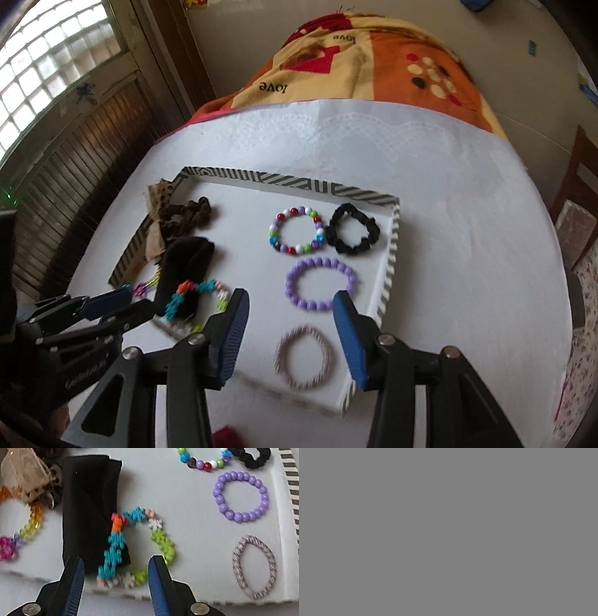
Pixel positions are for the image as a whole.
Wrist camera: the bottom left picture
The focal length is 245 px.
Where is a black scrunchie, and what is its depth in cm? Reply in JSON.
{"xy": [257, 456], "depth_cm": 27.0}
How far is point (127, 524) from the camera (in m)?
0.217
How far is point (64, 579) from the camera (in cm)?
9.6
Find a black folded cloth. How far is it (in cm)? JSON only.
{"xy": [84, 503], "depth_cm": 18.8}
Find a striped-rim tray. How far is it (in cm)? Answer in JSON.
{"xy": [290, 470], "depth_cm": 23.6}
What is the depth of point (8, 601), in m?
0.180
